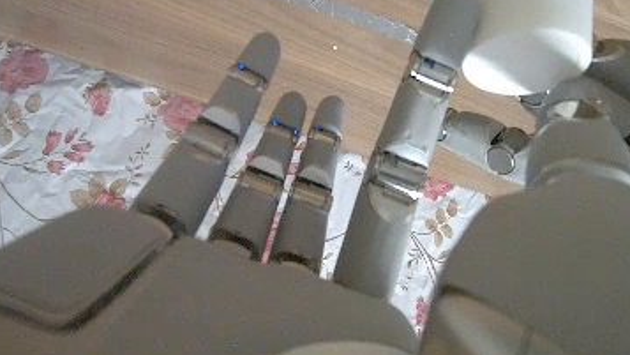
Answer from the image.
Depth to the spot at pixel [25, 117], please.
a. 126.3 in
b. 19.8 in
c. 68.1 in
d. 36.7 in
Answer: b.
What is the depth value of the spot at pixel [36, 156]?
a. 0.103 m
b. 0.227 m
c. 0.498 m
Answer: c.
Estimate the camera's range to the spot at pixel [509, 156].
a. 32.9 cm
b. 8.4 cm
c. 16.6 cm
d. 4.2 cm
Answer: c.
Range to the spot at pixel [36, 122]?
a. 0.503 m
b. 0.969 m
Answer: a.
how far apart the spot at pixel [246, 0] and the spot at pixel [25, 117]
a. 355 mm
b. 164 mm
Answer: a.
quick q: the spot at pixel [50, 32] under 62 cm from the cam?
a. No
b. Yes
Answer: b.
